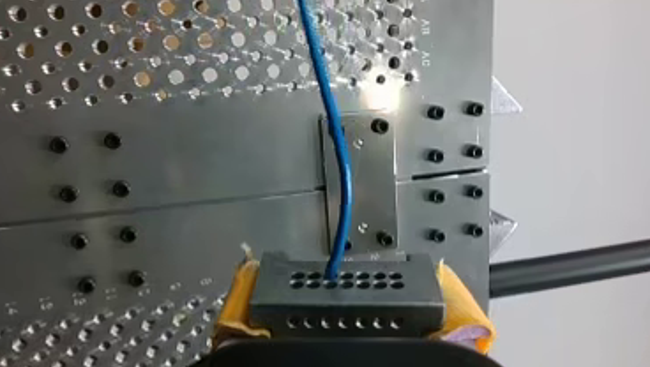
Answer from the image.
So how far away from us is the point at <334, 37> in this picture?
~34.6 cm
Depth to the point at <124, 159>, please.
~33.4 cm
Quick one: depth of the point at <557, 7>?
~38.3 cm
Depth reading at the point at <80, 124>?
~32.5 cm
camera to the point at <449, 36> distance pls
~36.1 cm
What distance is the point at <375, 242> from the camera at?
~37.7 cm
Using depth, how far is the point at <304, 232> from the point at <375, 242>?
~5.2 cm
Quick check: how far is the point at <80, 124> from the point at <124, 159>?
~3.2 cm
